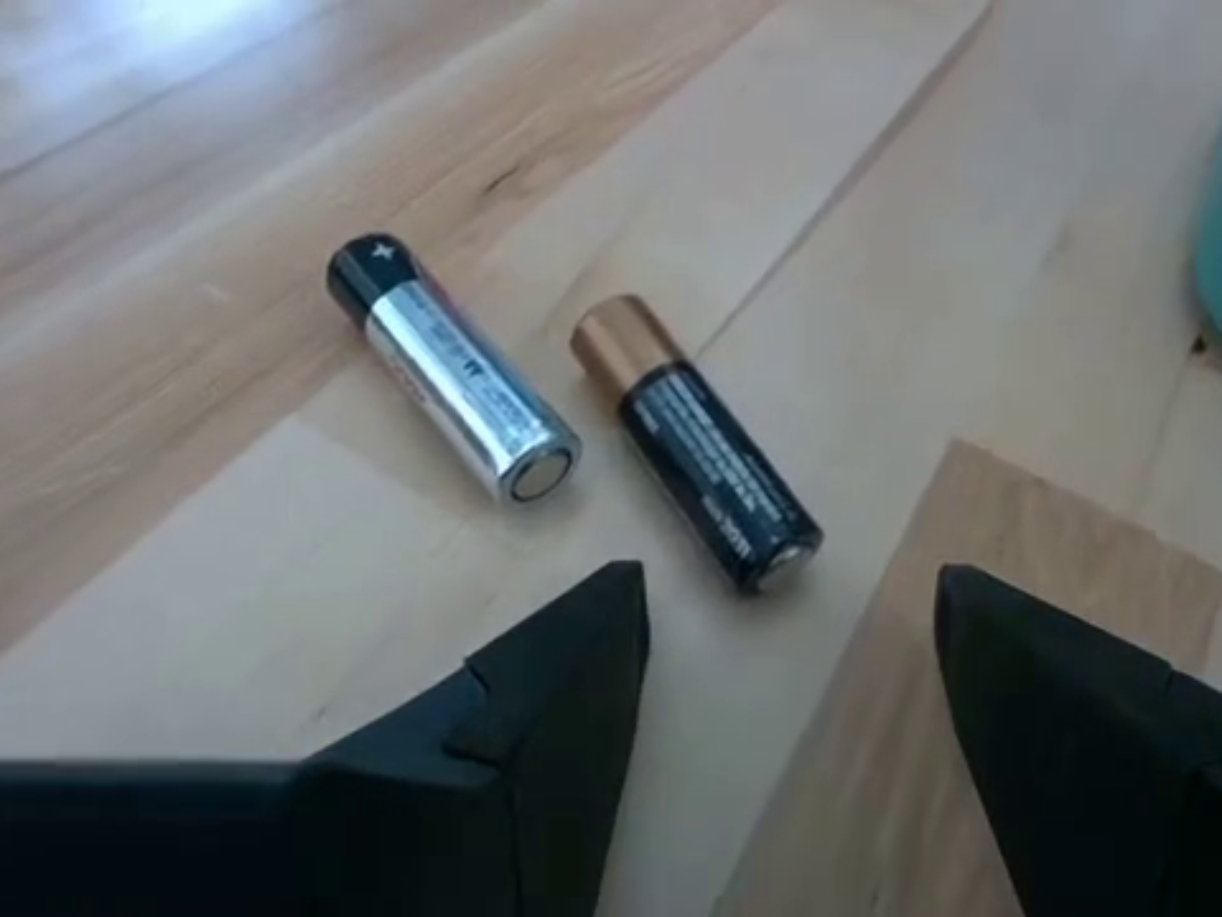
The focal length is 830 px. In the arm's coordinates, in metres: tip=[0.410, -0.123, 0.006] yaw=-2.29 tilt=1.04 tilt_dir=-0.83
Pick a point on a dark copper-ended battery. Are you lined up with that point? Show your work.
Dark copper-ended battery: at (726, 487)
Going straight down, the gripper lands at: (786, 622)
Offset right in the image ~ -0.011 m
Offset up in the image ~ 0.013 m
Image right, in the arm's axes = (cos(yaw), sin(yaw)) = (cos(-2.29), sin(-2.29)) = (-0.659, -0.752)
Image up, in the arm's axes = (-sin(yaw), cos(yaw)) = (0.752, -0.659)
Move = offset right * image right + offset up * image up = -0.011 * (-0.659, -0.752) + 0.013 * (0.752, -0.659) = (0.017, 0.000) m
New position = tip + move = (0.410, -0.123) + (0.017, 0.000) = (0.427, -0.123) m
Distance to move = sqrt(0.017**2 + 0.000**2) = 0.017 m
Lined up (within 0.02 m)? 0.017 < 0.02, so yes
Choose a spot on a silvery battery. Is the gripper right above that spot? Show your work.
Silvery battery: at (507, 431)
Going straight down, the gripper lands at: (786, 622)
Offset right in the image ~ -0.041 m
Offset up in the image ~ 0.019 m
Image right, in the arm's axes = (cos(yaw), sin(yaw)) = (cos(-2.29), sin(-2.29)) = (-0.659, -0.752)
Image up, in the arm's axes = (-sin(yaw), cos(yaw)) = (0.752, -0.659)
Move = offset right * image right + offset up * image up = -0.041 * (-0.659, -0.752) + 0.019 * (0.752, -0.659) = (0.041, 0.018) m
New position = tip + move = (0.410, -0.123) + (0.041, 0.018) = (0.451, -0.105) m
Distance to move = sqrt(0.041**2 + 0.018**2) = 0.045 m
Lined up (within 0.02 m)? 0.045 >= 0.02, so no
